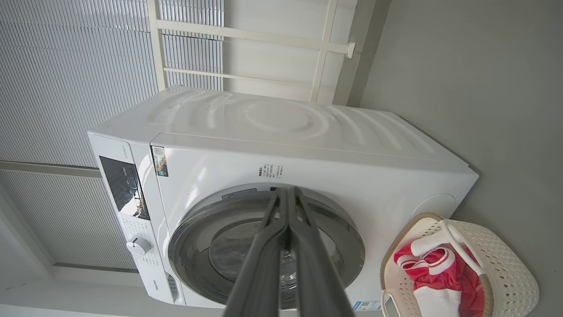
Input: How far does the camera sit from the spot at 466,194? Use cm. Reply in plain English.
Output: 47.9 cm, roughly.
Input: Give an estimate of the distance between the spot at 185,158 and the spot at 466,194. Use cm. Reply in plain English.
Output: 61.7 cm
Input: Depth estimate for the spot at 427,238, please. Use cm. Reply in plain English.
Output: The spot at 427,238 sits about 45.9 cm away.
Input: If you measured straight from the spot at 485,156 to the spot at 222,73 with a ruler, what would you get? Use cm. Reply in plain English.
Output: I get 118.8 cm.
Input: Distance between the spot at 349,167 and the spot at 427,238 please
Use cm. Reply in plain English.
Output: The distance is about 24.0 cm.
